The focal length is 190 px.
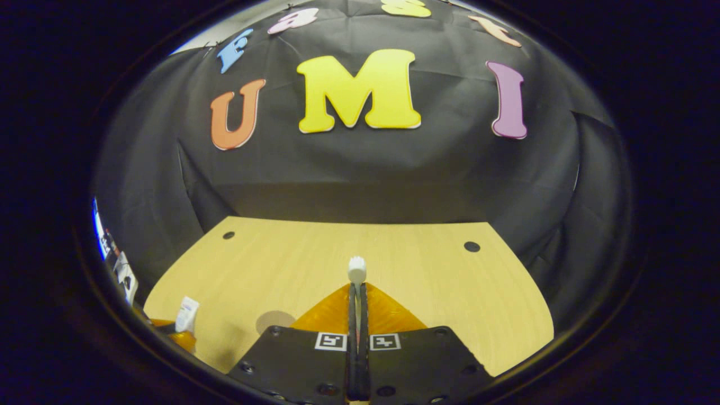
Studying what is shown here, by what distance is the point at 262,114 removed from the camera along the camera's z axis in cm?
44.8

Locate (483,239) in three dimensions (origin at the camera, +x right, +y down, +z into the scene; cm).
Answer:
(38.8, 11.5, 47.0)

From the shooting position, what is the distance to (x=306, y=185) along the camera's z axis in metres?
0.53

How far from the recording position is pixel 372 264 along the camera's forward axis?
0.42 meters

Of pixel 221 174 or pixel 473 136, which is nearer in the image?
pixel 473 136

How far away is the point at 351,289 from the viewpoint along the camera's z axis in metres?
0.13

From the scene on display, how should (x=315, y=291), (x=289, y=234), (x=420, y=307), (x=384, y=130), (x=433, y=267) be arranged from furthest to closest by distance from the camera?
(x=289, y=234)
(x=384, y=130)
(x=433, y=267)
(x=315, y=291)
(x=420, y=307)

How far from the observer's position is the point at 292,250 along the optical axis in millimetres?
464

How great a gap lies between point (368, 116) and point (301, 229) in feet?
1.46

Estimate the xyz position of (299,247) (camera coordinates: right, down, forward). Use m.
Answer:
(-0.174, 0.130, 0.478)

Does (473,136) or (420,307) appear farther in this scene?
(473,136)

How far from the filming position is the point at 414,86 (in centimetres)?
37.7

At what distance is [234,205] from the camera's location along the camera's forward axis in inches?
23.48

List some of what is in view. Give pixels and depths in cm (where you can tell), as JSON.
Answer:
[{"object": "coaster", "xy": [275, 321], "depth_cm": 25.4}, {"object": "toothpaste tube", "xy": [187, 313]}]

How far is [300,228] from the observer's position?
1.855ft

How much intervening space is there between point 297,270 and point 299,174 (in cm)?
31.5

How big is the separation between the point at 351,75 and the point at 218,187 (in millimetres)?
672

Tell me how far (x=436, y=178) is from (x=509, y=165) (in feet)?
0.89
